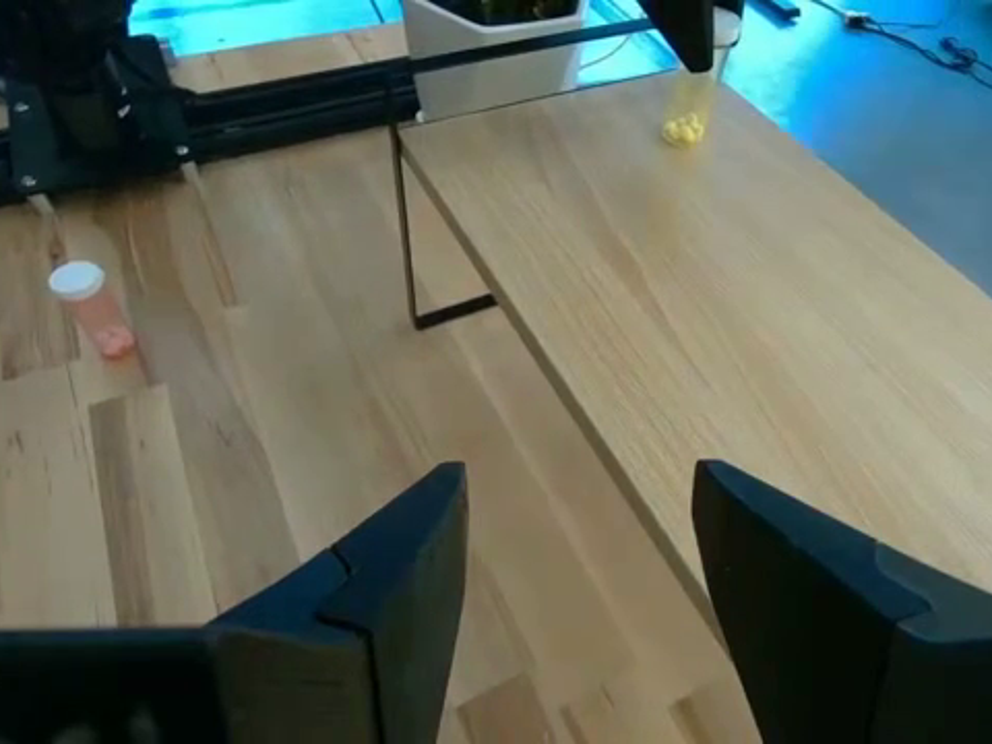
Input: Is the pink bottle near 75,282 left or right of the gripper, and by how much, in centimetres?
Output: left: 27.2 centimetres
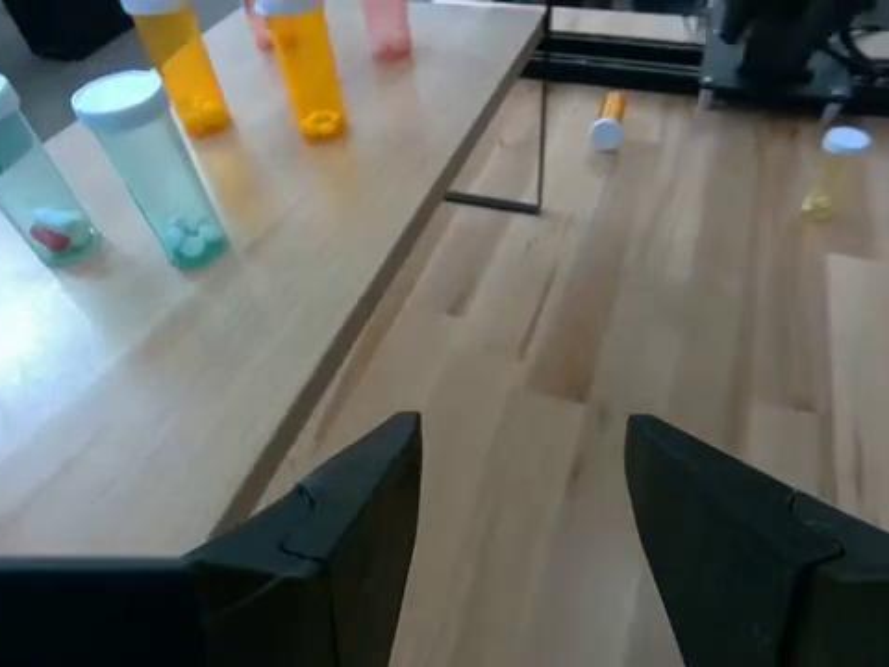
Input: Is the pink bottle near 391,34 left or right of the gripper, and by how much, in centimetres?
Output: left: 5.8 centimetres
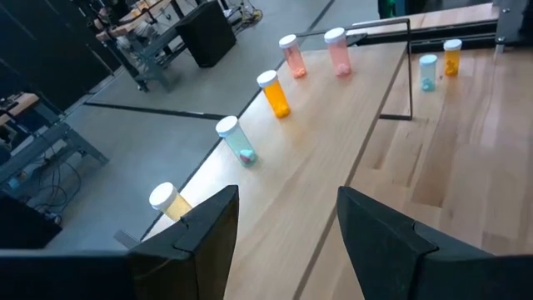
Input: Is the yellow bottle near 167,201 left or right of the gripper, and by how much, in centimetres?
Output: left: 10.4 centimetres
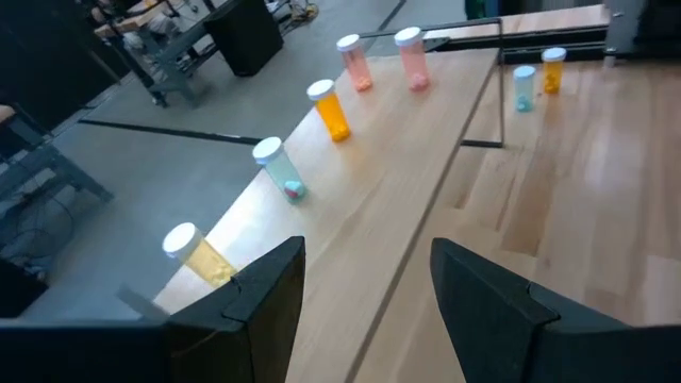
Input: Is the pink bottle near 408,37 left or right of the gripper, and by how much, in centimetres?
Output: right: 5.6 centimetres
